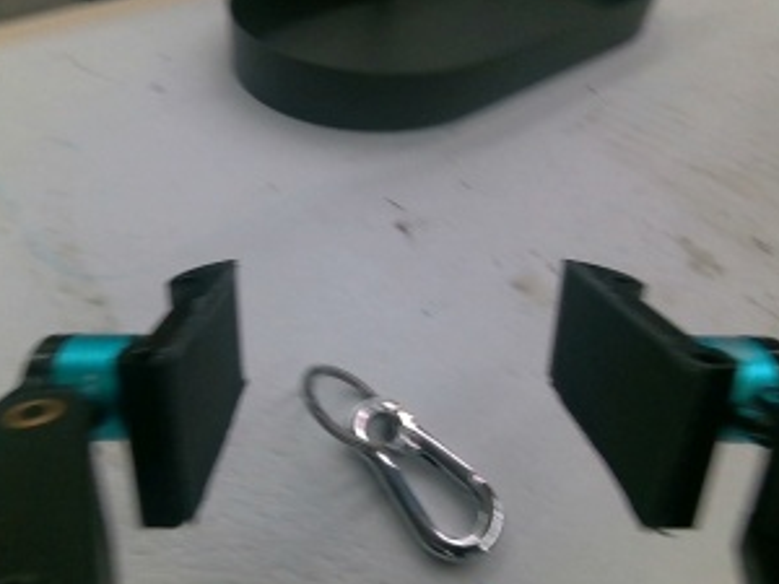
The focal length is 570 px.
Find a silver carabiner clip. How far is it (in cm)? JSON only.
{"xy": [406, 442], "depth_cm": 15.8}
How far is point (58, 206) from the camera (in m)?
0.223
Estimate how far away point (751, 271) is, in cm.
21.4
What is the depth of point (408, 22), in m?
0.350
